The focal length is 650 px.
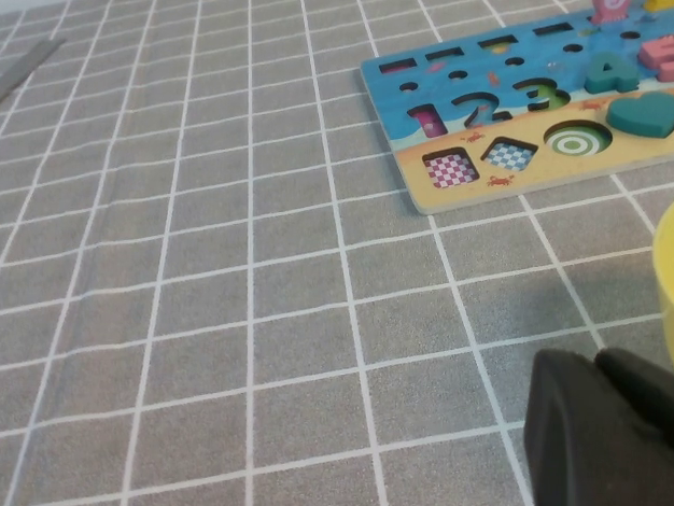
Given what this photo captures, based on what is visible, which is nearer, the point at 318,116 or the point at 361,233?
the point at 361,233

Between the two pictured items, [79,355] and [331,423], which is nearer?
[331,423]

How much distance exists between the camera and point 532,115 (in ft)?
1.24

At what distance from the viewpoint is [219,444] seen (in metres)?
0.26

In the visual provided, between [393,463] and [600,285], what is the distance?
0.12m

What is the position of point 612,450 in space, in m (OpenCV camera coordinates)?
(0.034, 0.024, 0.081)

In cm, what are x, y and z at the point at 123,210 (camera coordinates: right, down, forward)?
(-12.5, -2.5, 38.5)

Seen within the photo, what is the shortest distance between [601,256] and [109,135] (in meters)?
0.33

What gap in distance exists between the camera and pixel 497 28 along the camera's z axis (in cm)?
46.6

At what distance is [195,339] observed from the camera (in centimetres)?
29.9

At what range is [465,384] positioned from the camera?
0.26 m

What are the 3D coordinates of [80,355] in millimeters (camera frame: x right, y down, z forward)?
(-118, 48, 304)

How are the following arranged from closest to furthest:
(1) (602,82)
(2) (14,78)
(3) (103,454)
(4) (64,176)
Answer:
(3) (103,454)
(1) (602,82)
(4) (64,176)
(2) (14,78)

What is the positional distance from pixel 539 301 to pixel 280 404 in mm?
118

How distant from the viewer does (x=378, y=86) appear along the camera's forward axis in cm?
43.5

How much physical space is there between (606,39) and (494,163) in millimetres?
145

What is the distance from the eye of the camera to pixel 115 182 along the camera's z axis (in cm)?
40.9

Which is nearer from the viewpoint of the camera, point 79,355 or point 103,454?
point 103,454

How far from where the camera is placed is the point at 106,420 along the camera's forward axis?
0.27m

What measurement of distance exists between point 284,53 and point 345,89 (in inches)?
3.32

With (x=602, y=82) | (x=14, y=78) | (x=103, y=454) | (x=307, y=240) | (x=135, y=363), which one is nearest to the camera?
(x=103, y=454)

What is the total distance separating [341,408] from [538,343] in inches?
3.28

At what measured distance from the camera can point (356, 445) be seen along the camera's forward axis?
245 millimetres
